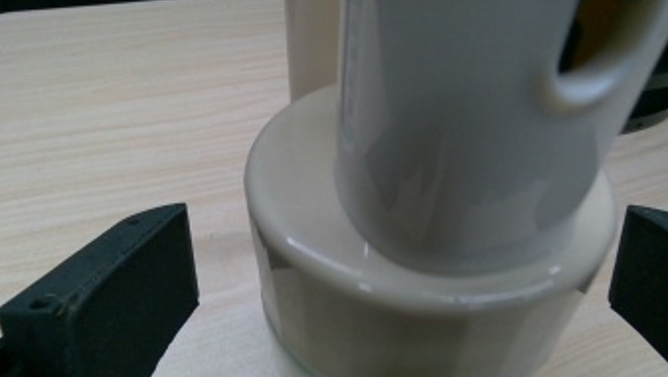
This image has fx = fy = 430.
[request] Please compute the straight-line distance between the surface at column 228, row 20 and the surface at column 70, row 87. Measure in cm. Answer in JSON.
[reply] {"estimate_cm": 15.0}
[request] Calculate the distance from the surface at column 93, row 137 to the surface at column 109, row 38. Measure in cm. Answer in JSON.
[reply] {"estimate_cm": 14.7}
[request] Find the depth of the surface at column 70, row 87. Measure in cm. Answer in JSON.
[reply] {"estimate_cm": 30.3}
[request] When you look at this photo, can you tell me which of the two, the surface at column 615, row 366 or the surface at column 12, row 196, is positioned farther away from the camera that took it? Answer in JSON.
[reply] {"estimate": "surface at column 12, row 196"}
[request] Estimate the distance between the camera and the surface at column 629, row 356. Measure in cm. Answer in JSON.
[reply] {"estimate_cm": 14.9}
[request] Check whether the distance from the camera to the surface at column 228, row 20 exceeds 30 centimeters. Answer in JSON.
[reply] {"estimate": true}
